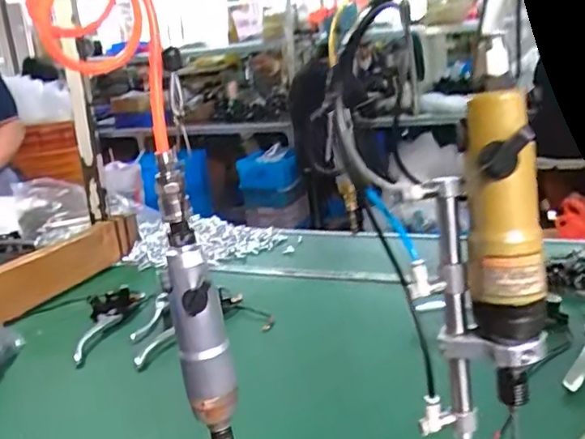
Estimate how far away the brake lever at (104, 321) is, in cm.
90.5
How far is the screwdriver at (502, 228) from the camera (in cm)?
31.6
